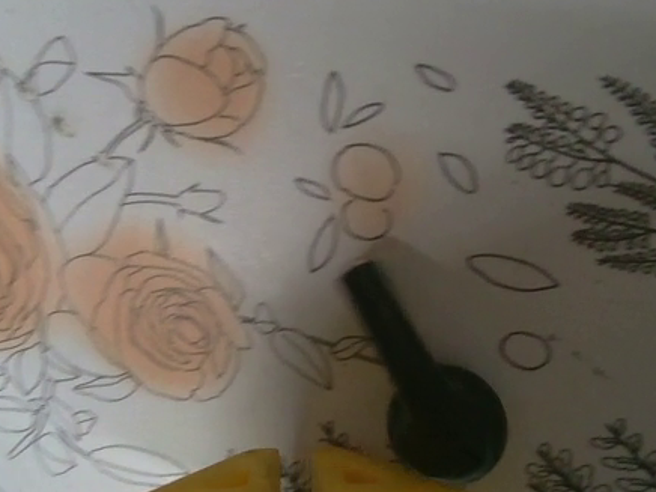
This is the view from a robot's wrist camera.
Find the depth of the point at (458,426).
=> Along the camera's viewing axis, the point at (458,426) is 8.3cm out.
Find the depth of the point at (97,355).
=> Along the camera's viewing axis, the point at (97,355) is 10.1cm out.
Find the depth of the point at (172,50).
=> Along the camera's viewing axis, the point at (172,50) is 8.1cm out.
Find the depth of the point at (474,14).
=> Along the camera's viewing axis, the point at (474,14) is 7.0cm out.
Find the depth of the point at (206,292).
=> Along the camera's viewing axis, the point at (206,292) is 9.1cm out.
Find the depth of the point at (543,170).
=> Along the camera's viewing axis, the point at (543,170) is 7.4cm out.
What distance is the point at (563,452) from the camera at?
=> In this image, the depth of the point at (563,452) is roughly 8.4cm.
